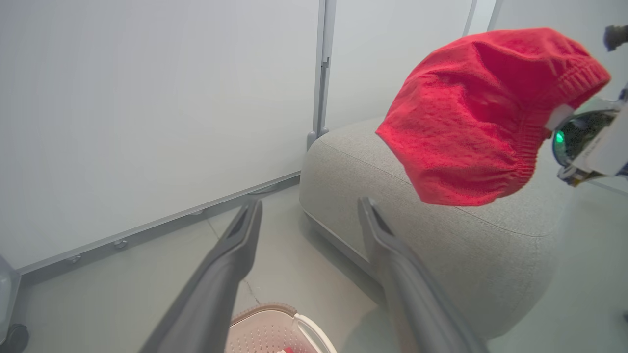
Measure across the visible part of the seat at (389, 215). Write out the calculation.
True size ≈ 54.3 cm
Endpoints: (299, 194), (554, 255)
Size in pixels = √((554 - 299)² + (255 - 194)²) = 262 px
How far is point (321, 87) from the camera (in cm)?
90.9
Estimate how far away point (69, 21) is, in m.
0.419
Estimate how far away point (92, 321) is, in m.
0.508
